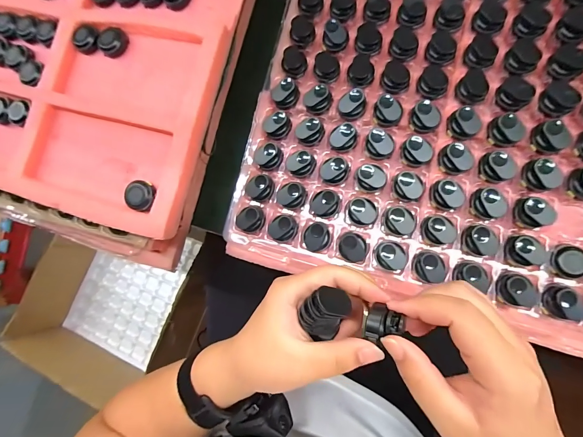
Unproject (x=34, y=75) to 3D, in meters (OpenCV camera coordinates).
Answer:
(-0.279, -0.156, 0.324)

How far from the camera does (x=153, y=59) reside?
0.30 metres

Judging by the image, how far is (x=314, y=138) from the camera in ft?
1.07

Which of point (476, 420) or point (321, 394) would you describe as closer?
point (476, 420)

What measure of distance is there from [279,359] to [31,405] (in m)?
1.48

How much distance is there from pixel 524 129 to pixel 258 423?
0.36 m

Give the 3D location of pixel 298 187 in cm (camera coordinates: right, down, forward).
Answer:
(0.7, -3.2, 31.1)

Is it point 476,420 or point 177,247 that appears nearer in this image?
point 476,420

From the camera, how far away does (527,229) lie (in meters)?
0.28

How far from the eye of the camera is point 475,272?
26.8 centimetres

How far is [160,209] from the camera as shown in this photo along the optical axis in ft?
0.91

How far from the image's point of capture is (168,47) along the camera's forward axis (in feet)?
0.99

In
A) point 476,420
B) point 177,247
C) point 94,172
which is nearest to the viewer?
point 476,420

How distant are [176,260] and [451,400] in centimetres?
30.2

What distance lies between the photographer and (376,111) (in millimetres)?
312

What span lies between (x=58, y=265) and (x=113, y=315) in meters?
0.19

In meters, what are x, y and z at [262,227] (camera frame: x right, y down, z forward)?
(-0.032, 0.009, 0.325)

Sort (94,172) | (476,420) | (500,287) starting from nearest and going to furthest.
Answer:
(476,420) < (500,287) < (94,172)

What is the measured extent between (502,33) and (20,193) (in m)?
0.52

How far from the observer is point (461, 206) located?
0.940ft

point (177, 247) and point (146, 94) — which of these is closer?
point (146, 94)

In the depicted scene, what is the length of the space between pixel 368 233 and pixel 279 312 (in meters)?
0.14

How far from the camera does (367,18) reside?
32.9cm
